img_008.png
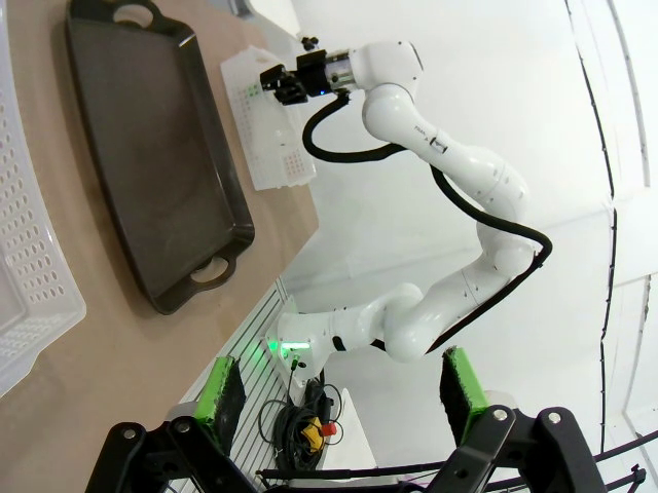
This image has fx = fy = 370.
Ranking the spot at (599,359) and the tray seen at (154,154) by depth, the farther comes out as the spot at (599,359).
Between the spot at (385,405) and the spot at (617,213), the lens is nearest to the spot at (617,213).
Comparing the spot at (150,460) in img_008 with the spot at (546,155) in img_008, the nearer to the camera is the spot at (150,460) in img_008.
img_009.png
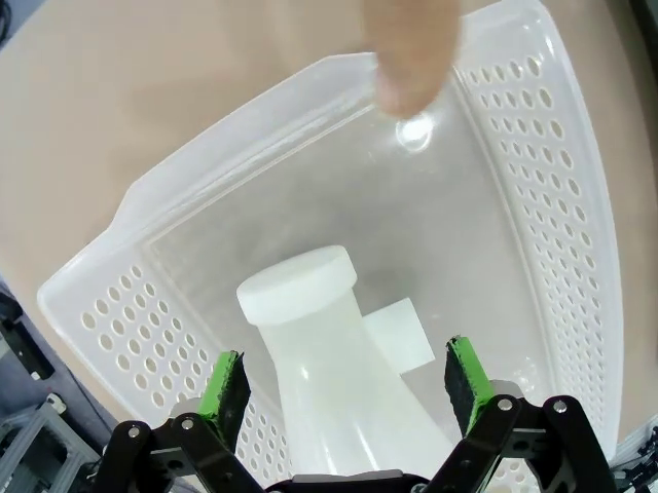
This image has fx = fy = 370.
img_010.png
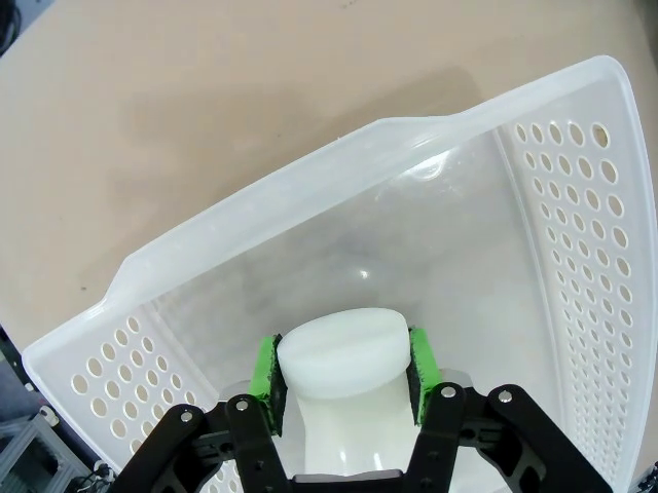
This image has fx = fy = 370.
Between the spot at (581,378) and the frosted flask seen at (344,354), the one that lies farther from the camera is the spot at (581,378).
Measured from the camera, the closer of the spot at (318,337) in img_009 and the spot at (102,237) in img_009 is the spot at (102,237) in img_009.
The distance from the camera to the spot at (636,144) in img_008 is 4 ft.
